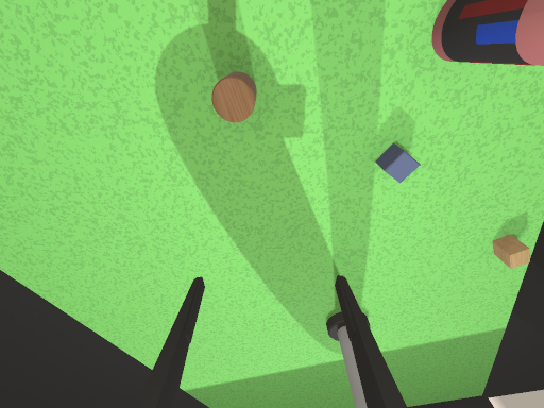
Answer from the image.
which one is more distant the cylinder seen at 235,97 or the block seen at 511,251
Answer: Farther: the block
which one is more distant the spot at 428,45 or the spot at 275,234
Answer: Farther: the spot at 275,234
which one is more distant the cube seen at 397,163 or the spot at 333,221
Answer: Farther: the spot at 333,221
which one is more distant the spot at 511,158 or the spot at 512,288
Answer: Farther: the spot at 512,288
